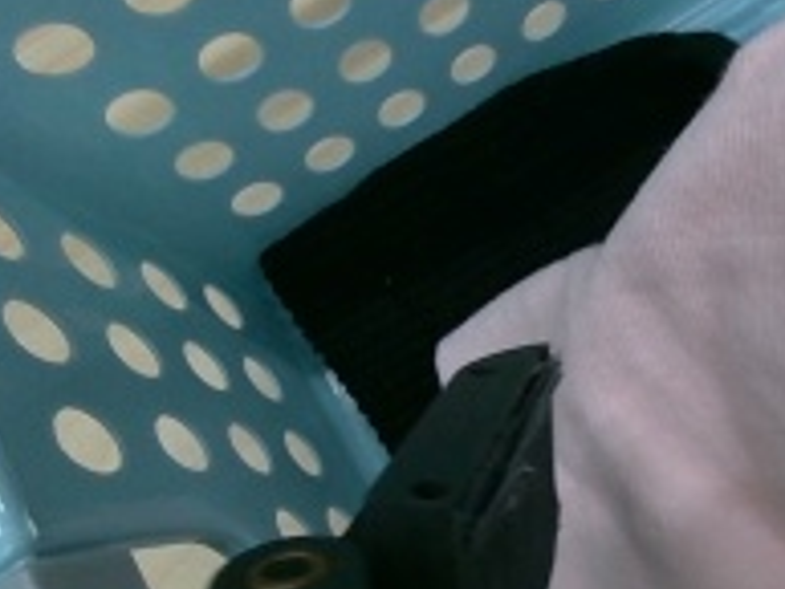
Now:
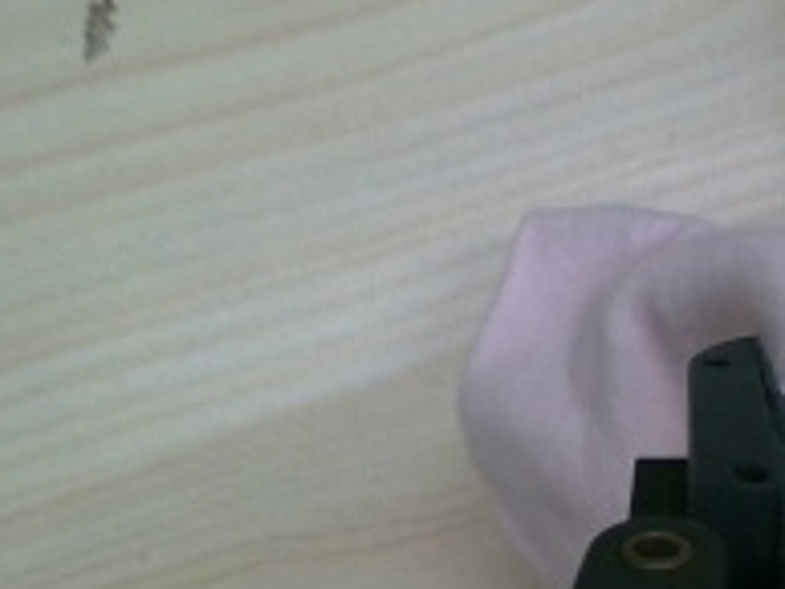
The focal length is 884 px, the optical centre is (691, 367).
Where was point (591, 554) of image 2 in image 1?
on the gripper
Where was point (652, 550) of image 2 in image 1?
on the gripper
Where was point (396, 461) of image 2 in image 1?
out of view
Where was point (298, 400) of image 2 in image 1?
out of view
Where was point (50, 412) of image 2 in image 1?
out of view
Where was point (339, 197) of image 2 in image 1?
out of view
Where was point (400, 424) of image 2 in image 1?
out of view
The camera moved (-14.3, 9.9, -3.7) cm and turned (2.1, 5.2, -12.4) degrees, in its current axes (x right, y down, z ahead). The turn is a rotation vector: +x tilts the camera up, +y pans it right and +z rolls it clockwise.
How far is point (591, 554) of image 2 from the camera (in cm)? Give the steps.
Same point in image 1: it moves with the camera, so can't triangulate
Depth by eye ~ 7.3 cm
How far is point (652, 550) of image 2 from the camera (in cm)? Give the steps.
Same point in image 1: it moves with the camera, so can't triangulate
Depth by eye ~ 7.6 cm
